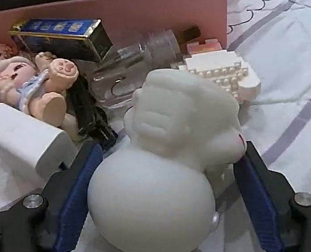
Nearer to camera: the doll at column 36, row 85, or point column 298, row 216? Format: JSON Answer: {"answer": "point column 298, row 216"}
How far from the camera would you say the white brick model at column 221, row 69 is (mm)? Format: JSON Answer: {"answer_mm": 125}
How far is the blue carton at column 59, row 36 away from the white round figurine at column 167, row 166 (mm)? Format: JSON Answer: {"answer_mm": 100}
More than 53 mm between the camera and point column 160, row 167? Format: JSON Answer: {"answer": true}
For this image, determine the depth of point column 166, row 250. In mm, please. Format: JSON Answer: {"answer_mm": 84}
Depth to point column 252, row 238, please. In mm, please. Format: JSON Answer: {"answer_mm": 106}
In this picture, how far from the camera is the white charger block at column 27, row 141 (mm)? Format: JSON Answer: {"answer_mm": 112}
